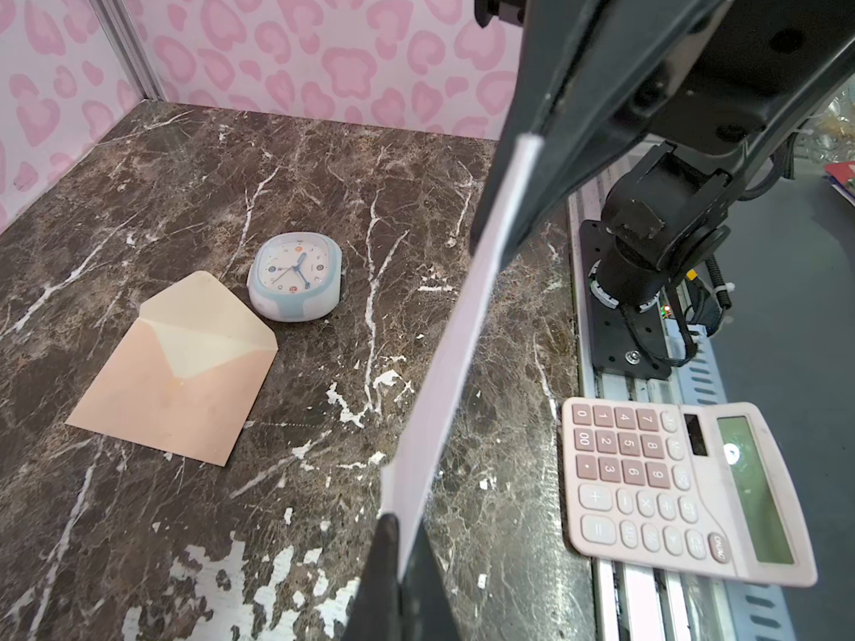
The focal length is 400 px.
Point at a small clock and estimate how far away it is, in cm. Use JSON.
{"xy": [296, 268], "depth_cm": 41.5}
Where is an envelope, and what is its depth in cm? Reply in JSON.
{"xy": [171, 393], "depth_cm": 37.6}
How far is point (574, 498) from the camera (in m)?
0.314
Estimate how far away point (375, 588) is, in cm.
6.9
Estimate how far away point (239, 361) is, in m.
0.395
